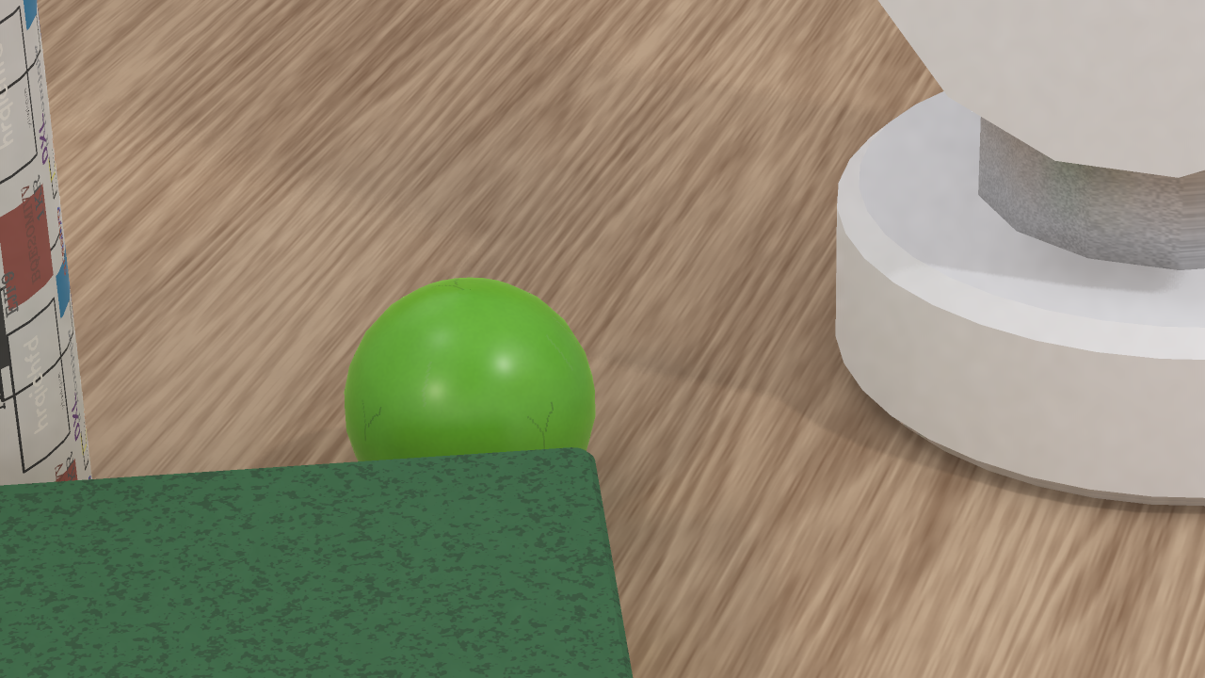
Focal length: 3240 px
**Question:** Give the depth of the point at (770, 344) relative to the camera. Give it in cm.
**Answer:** 61.8 cm.

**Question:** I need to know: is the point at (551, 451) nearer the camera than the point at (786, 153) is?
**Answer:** Yes.

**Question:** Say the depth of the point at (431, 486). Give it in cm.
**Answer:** 50.7 cm.

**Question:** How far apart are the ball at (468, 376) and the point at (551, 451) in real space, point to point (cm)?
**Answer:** 2.7 cm.

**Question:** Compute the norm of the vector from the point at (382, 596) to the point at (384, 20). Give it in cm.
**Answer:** 30.8 cm.

